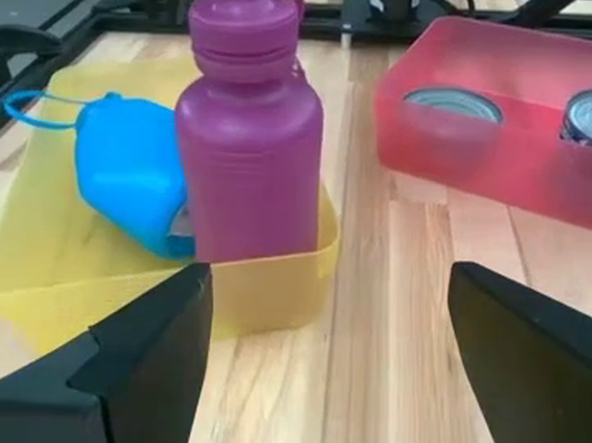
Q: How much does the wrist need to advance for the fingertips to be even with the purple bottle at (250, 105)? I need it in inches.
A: approximately 5.4 inches
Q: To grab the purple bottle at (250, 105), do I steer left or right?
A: left
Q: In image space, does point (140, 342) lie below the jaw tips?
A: yes
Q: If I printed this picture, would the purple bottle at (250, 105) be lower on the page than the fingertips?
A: no
